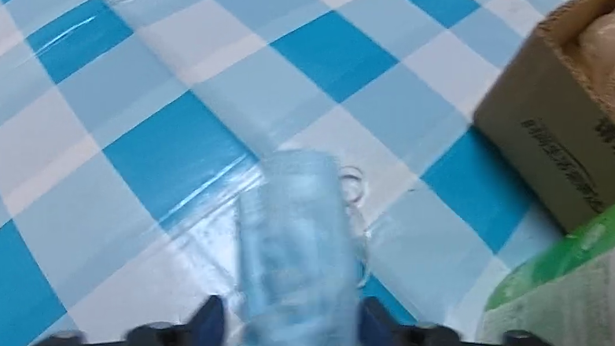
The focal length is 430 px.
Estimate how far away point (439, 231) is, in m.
0.201
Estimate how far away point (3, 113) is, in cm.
20.0
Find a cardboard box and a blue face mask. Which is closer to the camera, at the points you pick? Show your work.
Cardboard box: pixel (544, 116), depth ≈ 17.9 cm
Blue face mask: pixel (299, 270), depth ≈ 14.9 cm
Comparison: 14.9 < 17.9
Closer to the camera: blue face mask
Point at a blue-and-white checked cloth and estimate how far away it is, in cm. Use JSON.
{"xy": [110, 80], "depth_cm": 21.6}
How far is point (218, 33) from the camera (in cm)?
23.8
